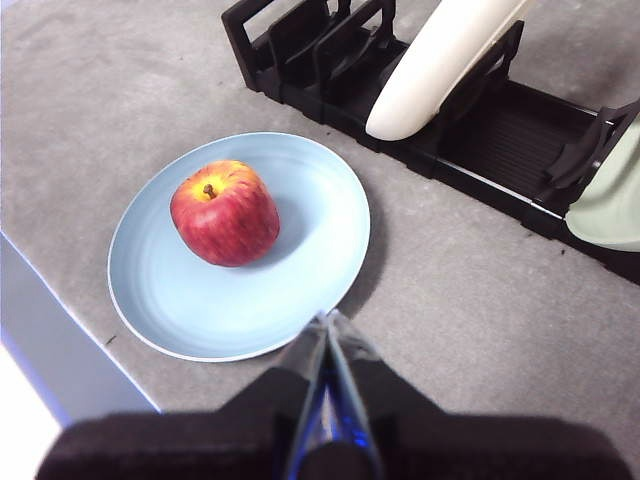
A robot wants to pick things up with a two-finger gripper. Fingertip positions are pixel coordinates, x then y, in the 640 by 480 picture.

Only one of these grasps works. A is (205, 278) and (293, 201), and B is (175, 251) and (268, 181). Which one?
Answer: B

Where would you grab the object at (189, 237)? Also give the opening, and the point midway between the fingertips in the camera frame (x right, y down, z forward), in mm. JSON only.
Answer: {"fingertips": [[170, 248], [281, 187]], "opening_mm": 90, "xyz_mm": [-72, -15, 326]}

